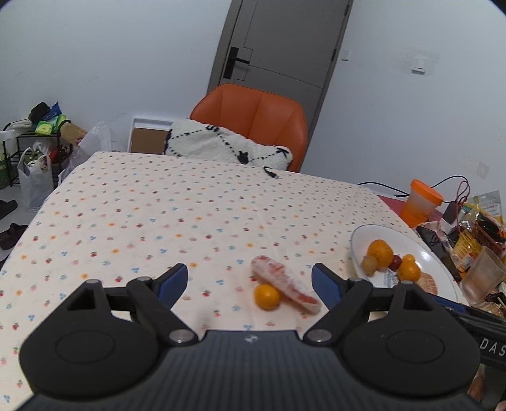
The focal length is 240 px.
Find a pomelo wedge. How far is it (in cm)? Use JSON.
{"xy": [284, 286], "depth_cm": 20.8}
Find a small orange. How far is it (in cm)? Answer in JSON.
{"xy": [267, 296], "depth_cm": 20.9}
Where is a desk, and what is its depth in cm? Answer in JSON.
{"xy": [142, 205], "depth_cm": 30.3}
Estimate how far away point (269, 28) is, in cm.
126.3
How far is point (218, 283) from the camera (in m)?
0.232
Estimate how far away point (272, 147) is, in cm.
85.8
